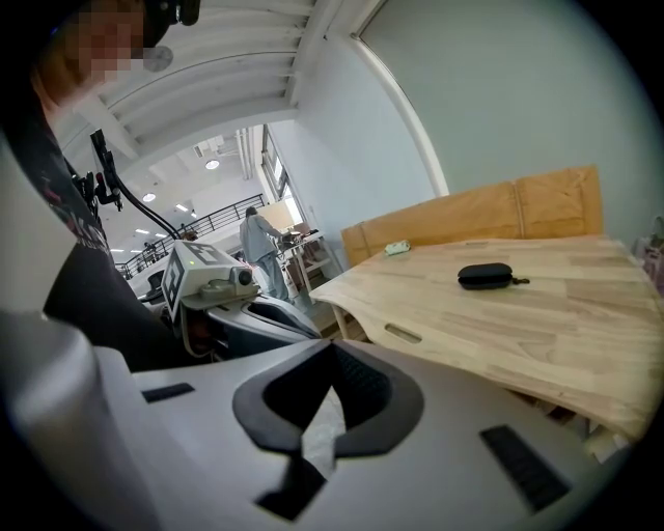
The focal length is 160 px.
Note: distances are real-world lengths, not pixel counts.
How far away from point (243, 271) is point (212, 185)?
6.331 metres

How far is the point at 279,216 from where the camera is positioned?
303.7 centimetres

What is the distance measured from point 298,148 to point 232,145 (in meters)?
4.033

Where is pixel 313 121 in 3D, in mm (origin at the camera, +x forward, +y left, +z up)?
(1358, 200, 1555)

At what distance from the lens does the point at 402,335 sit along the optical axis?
0.346 meters

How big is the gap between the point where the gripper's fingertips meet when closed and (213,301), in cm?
11.4

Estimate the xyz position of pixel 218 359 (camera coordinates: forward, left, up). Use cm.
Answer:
(13.1, 12.4, -10.5)

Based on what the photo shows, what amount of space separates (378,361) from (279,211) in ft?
11.054

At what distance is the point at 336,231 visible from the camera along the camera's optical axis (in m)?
1.979

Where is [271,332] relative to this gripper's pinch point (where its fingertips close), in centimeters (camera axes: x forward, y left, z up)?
(0.7, 4.1, -0.2)

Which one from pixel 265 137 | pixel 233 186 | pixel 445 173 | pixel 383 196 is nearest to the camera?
pixel 445 173

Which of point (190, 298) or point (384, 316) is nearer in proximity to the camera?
point (190, 298)

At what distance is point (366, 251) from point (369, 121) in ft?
3.552

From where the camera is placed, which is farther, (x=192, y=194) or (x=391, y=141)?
(x=192, y=194)

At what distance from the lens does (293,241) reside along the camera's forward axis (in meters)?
1.796

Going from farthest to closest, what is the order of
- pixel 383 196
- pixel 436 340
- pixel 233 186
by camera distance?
pixel 233 186, pixel 383 196, pixel 436 340

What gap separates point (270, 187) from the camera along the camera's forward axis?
4937 mm

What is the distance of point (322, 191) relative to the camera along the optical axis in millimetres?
1873

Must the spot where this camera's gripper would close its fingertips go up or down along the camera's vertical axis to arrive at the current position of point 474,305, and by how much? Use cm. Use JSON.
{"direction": "down", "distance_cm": 5.7}

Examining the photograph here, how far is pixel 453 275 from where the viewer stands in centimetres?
48.3

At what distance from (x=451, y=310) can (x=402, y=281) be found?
0.270 meters

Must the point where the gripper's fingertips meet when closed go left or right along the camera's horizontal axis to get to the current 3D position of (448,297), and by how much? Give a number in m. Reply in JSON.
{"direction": "right", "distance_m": 0.356}

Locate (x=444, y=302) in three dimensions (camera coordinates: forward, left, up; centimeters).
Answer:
(38.7, -32.5, -11.3)

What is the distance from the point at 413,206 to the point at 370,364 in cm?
105.8

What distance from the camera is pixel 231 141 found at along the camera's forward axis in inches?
146.08

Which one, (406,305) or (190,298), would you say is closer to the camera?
(190,298)

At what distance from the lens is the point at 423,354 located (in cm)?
27.0
